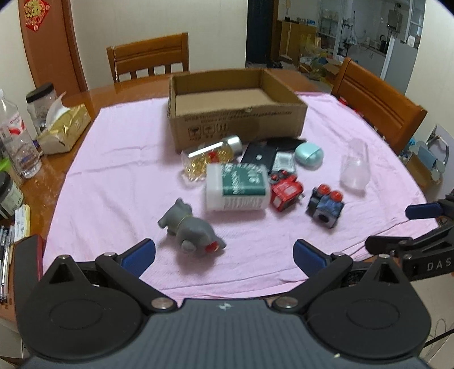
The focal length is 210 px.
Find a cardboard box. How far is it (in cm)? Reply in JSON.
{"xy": [62, 136], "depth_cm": 35.1}
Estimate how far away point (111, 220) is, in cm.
26.9
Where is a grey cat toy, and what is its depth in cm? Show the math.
Position in the image: (194, 233)
Endpoints: (180, 245), (204, 220)
Span in the image = √((204 - 180)² + (245 - 220)²) = 35 px
Physical span ≈ 3.7 cm
Distance = focal length · physical span / span in the image = 210 · 3.7 / 35 = 22.2 cm
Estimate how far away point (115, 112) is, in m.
0.480
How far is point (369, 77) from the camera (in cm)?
49.9
